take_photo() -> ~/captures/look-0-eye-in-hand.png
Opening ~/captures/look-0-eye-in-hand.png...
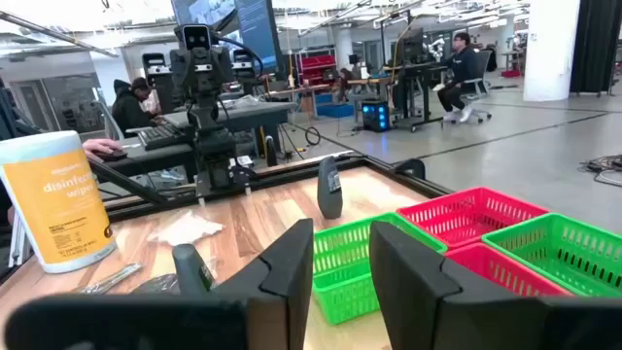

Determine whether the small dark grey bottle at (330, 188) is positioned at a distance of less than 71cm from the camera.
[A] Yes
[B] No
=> [A]
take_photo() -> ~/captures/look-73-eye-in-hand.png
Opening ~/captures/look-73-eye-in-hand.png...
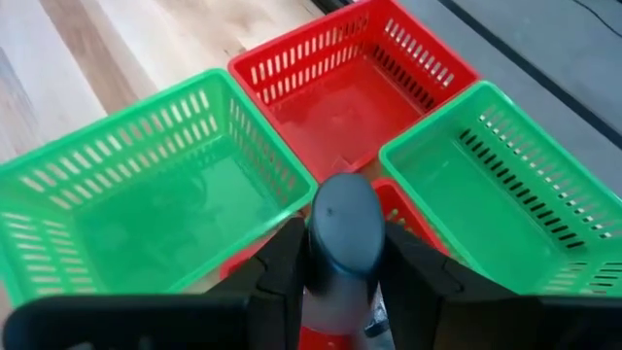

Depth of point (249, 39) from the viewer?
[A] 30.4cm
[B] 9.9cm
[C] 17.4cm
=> [A]
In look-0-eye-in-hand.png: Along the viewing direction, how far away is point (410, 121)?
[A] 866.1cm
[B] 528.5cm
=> [B]
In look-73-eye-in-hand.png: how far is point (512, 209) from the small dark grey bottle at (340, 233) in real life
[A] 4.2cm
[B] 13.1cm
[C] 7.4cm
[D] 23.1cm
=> [D]
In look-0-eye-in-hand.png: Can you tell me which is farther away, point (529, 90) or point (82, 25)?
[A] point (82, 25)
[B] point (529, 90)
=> [B]
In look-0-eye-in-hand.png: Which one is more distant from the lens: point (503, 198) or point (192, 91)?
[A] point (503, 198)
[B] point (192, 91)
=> [B]
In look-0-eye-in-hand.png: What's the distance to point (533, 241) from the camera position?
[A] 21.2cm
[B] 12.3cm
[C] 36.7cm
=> [C]
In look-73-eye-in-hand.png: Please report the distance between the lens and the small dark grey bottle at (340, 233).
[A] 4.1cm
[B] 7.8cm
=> [B]
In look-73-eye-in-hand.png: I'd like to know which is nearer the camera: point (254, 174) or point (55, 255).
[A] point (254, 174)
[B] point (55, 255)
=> [B]
